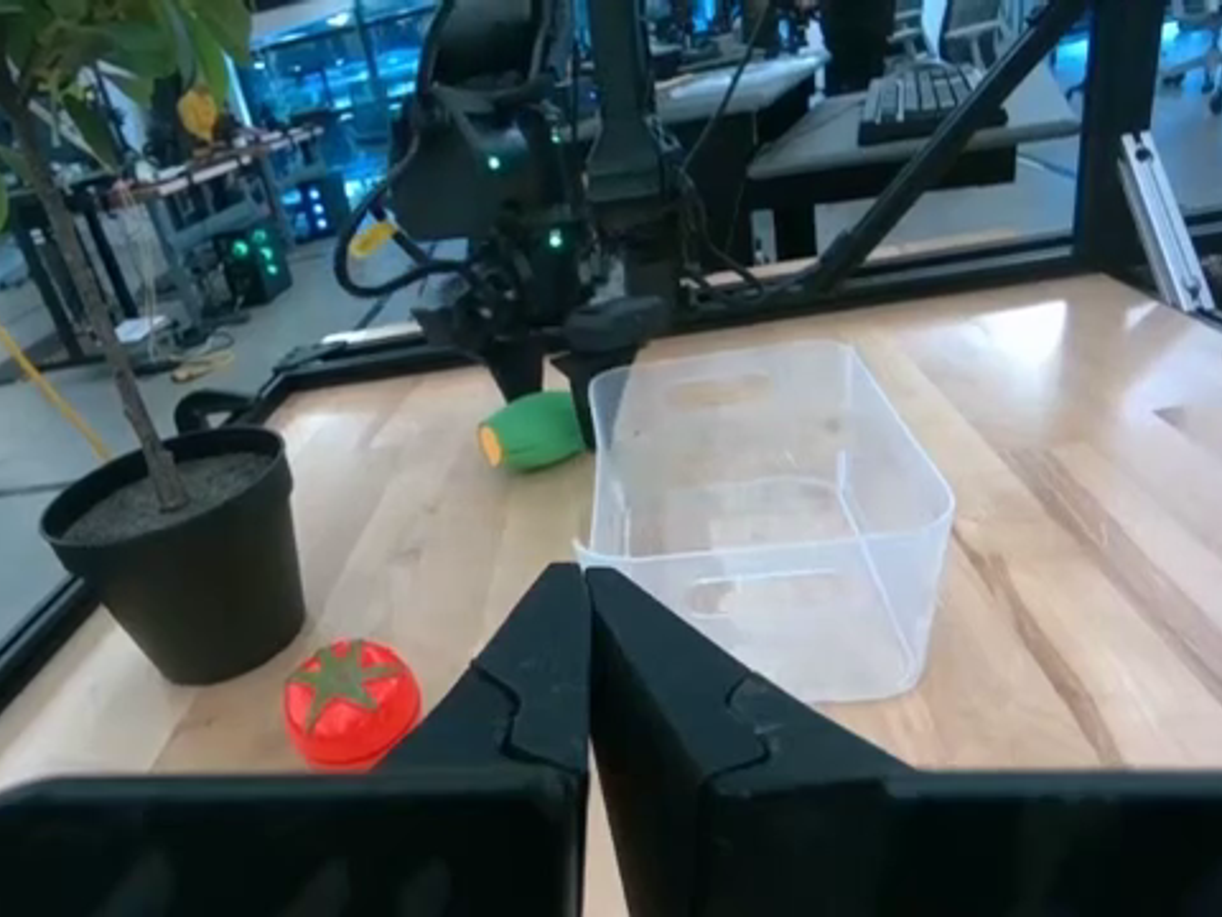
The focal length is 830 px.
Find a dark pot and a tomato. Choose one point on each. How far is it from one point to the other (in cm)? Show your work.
Dark pot: at (194, 582), depth ≈ 37.7 cm
Tomato: at (352, 686), depth ≈ 32.7 cm
Offset in the image plane ≈ 8.9 cm
Depth offset = 37.7 - 32.7 = 5.0 cm
Distance = √(offset in the image plane² + depth offset²) = √(8.9² + 5.0²) = 10.2 cm
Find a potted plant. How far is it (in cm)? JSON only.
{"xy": [166, 526], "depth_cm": 36.1}
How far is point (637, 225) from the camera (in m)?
0.692
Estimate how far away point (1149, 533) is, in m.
0.376
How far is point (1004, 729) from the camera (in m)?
0.298
